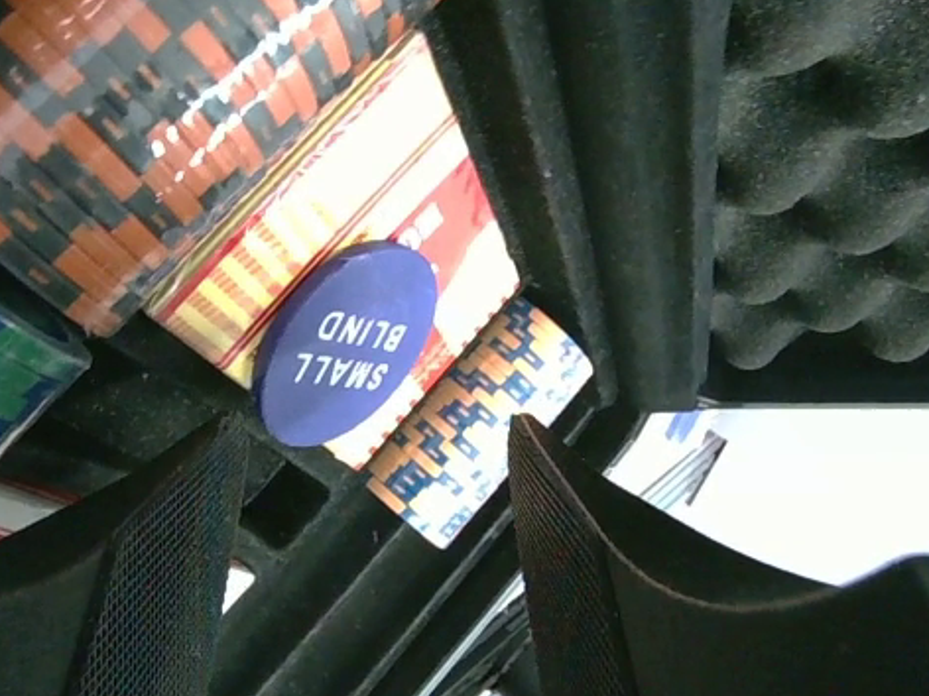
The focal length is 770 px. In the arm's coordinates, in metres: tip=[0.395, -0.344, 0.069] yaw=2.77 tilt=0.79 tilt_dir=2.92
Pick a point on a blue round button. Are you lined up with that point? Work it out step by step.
Blue round button: at (349, 335)
Spot straight below the gripper: (322, 384)
Offset right in the image ≈ 0.008 m
Offset up in the image ≈ 0.009 m
Image right, in the arm's axes = (cos(yaw), sin(yaw)) = (cos(2.77), sin(2.77)) = (-0.932, 0.363)
Image up, in the arm's axes = (-sin(yaw), cos(yaw)) = (-0.363, -0.932)
Move = offset right * image right + offset up * image up = 0.008 * (-0.932, 0.363) + 0.009 * (-0.363, -0.932) = (-0.011, -0.005) m
New position = tip + move = (0.395, -0.344) + (-0.011, -0.005) = (0.384, -0.349) m
Length of the move = sqrt((-0.011)^2 + (-0.005)^2) = 0.012 m
Lined up (within 0.02 m)? 0.012 < 0.02, so yes
